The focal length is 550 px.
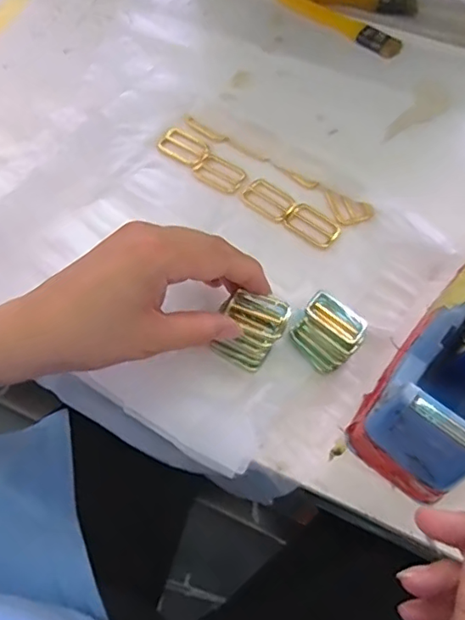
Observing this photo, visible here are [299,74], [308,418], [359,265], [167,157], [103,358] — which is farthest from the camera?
[299,74]

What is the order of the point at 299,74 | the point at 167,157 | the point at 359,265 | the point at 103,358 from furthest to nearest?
the point at 299,74
the point at 167,157
the point at 359,265
the point at 103,358

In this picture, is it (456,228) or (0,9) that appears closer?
(456,228)

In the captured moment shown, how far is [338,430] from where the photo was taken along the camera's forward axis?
392 millimetres

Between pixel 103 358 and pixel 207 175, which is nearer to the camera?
pixel 103 358

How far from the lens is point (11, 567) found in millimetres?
429

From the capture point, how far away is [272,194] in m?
0.480

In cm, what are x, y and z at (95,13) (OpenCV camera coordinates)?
(-14.9, -32.2, 58.0)

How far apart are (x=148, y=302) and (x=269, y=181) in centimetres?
21.2

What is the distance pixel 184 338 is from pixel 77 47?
15.01 inches

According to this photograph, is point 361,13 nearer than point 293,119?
No

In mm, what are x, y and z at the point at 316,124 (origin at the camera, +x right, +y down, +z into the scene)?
(81, -177, 517)

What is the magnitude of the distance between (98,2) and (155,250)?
1.400 feet

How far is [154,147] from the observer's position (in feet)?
1.617

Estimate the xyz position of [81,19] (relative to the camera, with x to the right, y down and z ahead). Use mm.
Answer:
(-163, -313, 574)

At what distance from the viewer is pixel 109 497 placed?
593 mm

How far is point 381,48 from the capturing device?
1.815 ft

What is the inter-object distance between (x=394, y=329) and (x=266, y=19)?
375mm

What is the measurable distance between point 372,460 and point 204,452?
0.117 m

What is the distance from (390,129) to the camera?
20.24 inches

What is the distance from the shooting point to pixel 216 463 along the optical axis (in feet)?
1.119

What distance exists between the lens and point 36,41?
1.822 ft

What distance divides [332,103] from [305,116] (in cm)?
3.2
